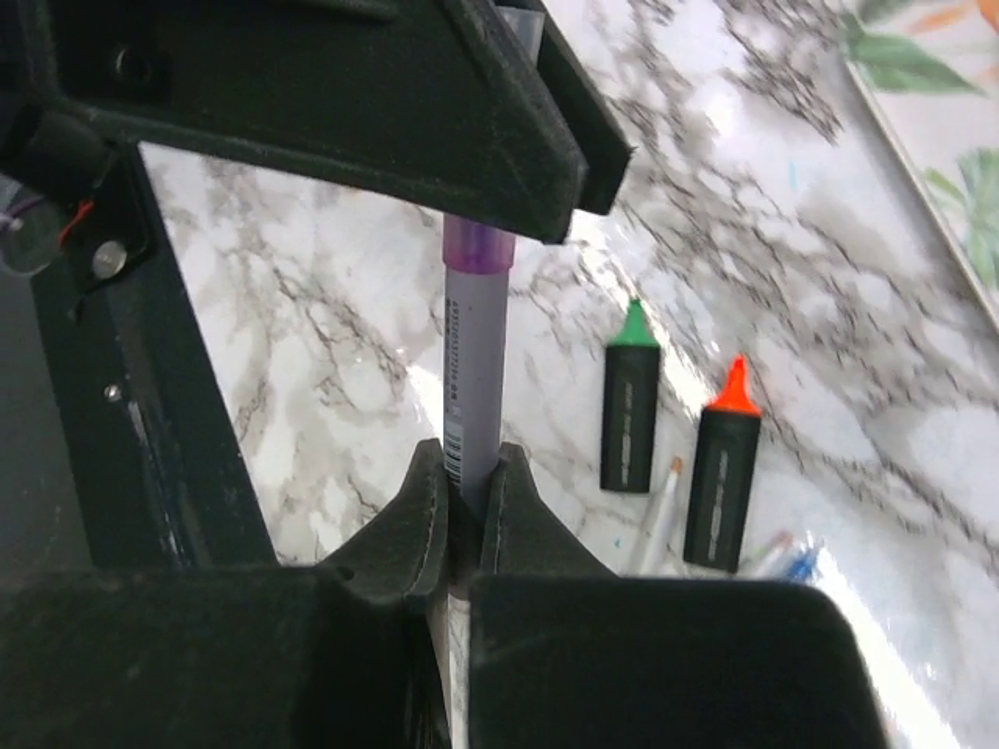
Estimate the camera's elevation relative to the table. 31.2 centimeters.
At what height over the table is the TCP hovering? 17.0 centimeters.
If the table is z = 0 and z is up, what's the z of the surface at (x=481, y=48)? 25.2 centimeters.
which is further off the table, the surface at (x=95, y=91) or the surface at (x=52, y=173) The surface at (x=95, y=91).
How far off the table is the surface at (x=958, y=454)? 0.0 centimeters.
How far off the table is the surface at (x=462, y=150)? 24.5 centimeters.
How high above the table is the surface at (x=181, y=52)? 25.5 centimeters.
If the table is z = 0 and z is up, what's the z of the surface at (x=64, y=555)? 0.0 centimeters.
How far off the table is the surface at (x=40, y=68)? 26.3 centimeters.
